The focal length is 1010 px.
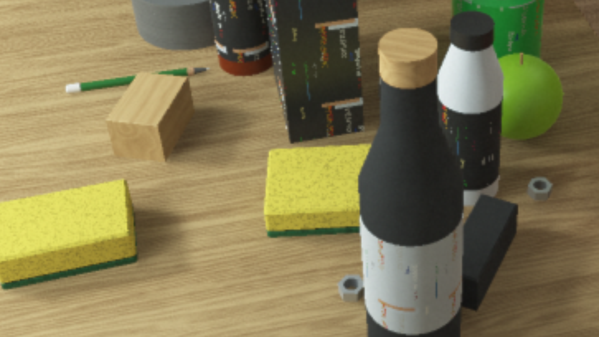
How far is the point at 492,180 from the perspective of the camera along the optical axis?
2.417 ft

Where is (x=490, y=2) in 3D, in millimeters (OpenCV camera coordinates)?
(154, -133, 797)

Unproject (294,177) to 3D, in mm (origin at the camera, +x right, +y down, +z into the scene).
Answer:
(-3, 6, 748)

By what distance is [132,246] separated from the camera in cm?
72.5

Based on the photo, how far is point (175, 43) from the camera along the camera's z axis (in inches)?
36.28

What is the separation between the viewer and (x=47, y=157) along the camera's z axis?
829 millimetres

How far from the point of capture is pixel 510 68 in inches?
30.01

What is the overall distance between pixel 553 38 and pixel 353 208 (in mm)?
297

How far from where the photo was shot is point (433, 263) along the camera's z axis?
57.5cm

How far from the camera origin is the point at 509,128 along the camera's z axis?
0.765m

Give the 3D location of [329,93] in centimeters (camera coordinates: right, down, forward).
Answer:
(2.3, -5.8, 78.8)

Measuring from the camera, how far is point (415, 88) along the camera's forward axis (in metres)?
0.510

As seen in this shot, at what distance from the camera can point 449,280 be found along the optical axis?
1.946 feet

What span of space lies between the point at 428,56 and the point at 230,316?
0.268m

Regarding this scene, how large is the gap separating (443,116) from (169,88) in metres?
0.236
